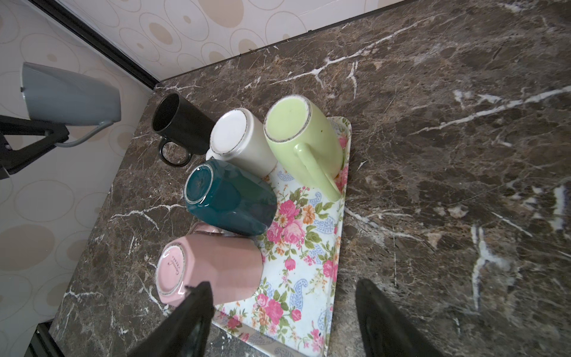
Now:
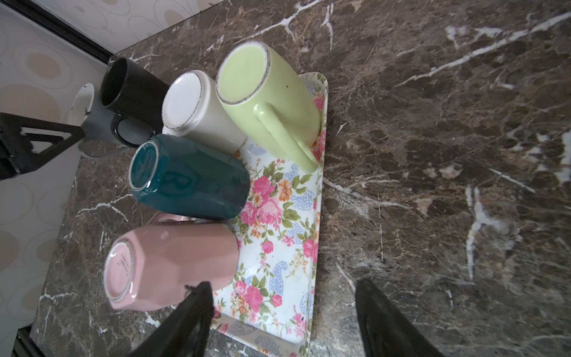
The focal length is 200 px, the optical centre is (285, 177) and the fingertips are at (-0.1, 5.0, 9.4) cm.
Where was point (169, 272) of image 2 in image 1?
[210, 276]
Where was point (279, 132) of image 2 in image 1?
[313, 166]
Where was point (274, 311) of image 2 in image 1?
[293, 324]
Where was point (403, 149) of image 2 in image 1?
[415, 188]
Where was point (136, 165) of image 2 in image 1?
[191, 182]
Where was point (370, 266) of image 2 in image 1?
[384, 290]
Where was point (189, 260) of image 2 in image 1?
[225, 267]
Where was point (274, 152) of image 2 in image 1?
[301, 180]
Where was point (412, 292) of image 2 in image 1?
[423, 317]
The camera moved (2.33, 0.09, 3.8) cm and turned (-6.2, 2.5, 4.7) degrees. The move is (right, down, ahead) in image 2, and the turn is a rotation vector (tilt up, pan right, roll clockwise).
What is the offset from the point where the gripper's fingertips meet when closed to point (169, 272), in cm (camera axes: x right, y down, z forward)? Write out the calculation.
Same point in image 1: (210, 276)
Lens distortion: small
Without the rotation = (210, 276) rotated by (6.2, -2.5, -4.7) degrees = (211, 258)
Disparity in x = 211 − 169 = 42 px
Pixels from centre = 211 − 285 = -74 px
Depth = (focal length × move right − pixels from centre × move ahead) / disparity = (200 × 2.33 − (-74) × 3.8) / 42 = (466 − (-281.2)) / 42 = 747.2 / 42 = 17.8 cm
Right of the camera ≈ -10.4 cm
Down from the camera ≈ 8.0 cm
From the fingertips = (right, down, depth) − fingertips = (-10.4, 8.0, 17.8) − (-0.1, 5.0, 9.4) = (-10.3, 3.0, 8.4) cm
Between the fingers? no
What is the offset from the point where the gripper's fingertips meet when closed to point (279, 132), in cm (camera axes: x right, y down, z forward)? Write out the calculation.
Same point in image 1: (313, 166)
Lens distortion: small
Without the rotation = (313, 166) rotated by (6.2, -2.5, -4.7) degrees = (303, 142)
Disparity in x = 303 − 279 = 24 px
Pixels from centre = 303 − 285 = 18 px
Depth = (focal length × move right − pixels from centre × move ahead) / disparity = (200 × 2.33 − 18 × 3.8) / 24 = (466 − 68.4) / 24 = 397.6 / 24 = 16.6 cm
Right of the camera ≈ -0.5 cm
Down from the camera ≈ -3.5 cm
From the fingertips = (right, down, depth) − fingertips = (-0.5, -3.5, 16.6) − (-0.1, 5.0, 9.4) = (-0.4, -8.5, 7.2) cm
Between the fingers? no
